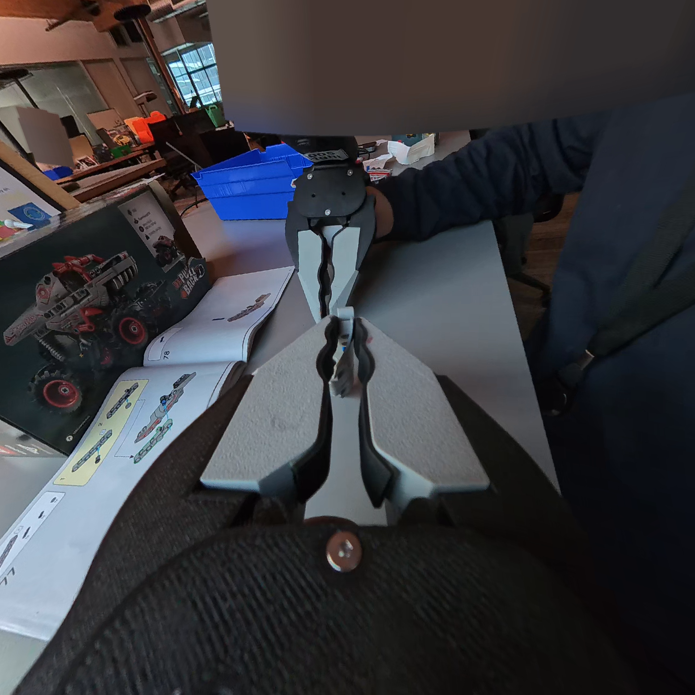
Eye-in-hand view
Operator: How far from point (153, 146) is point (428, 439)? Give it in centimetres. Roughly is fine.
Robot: 553 centimetres
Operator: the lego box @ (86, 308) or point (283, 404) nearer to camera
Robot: point (283, 404)
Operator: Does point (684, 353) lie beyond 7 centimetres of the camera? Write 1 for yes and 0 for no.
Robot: 1
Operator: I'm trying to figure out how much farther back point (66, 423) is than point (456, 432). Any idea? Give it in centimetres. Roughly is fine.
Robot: 17 centimetres
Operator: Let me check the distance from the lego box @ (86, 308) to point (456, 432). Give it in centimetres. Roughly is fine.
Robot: 33 centimetres
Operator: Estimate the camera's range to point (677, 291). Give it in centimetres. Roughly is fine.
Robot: 15 centimetres
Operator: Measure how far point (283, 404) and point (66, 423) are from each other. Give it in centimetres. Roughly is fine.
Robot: 27 centimetres
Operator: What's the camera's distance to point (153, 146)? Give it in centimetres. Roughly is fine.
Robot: 402 centimetres
